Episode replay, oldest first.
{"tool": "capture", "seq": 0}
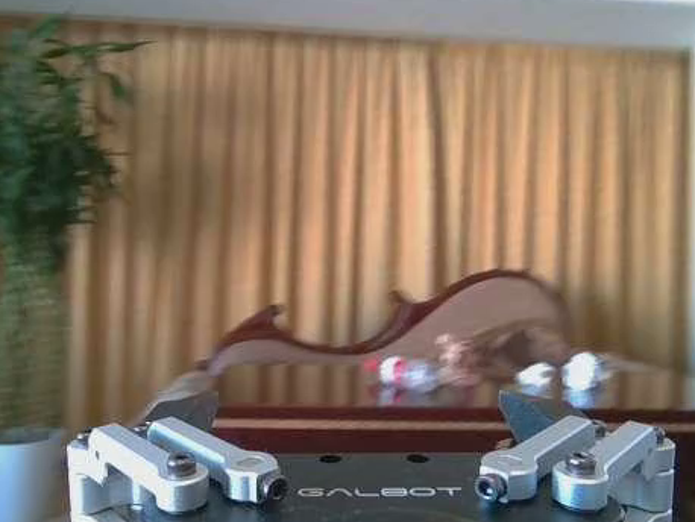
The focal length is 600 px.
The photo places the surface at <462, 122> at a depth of 3.4 m.
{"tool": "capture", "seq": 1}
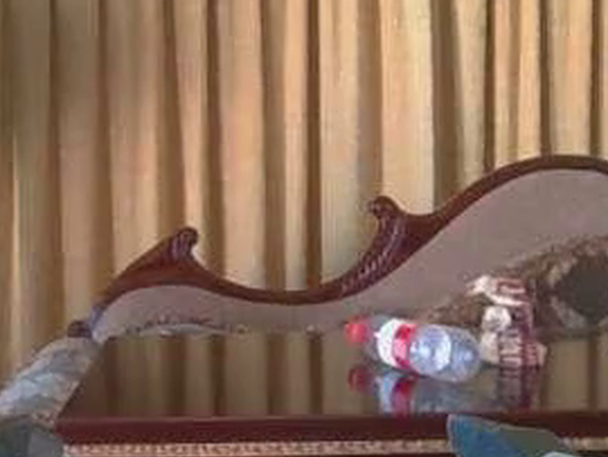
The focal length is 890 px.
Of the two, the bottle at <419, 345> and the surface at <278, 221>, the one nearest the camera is the bottle at <419, 345>.
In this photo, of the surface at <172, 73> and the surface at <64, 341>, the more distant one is the surface at <172, 73>.
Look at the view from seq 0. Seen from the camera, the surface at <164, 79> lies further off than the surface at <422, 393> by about 2.0 m.
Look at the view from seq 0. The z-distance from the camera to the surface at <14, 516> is 2.3 m.
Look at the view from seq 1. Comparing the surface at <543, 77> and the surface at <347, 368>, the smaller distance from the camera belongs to the surface at <347, 368>.
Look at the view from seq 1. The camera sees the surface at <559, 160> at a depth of 2.6 m.
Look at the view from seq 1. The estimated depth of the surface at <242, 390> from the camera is 1.0 m.
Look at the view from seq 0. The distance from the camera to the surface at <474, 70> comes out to 3.4 m.
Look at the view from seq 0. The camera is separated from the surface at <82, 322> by 3.1 m.
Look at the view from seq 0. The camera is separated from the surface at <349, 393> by 1.2 m.
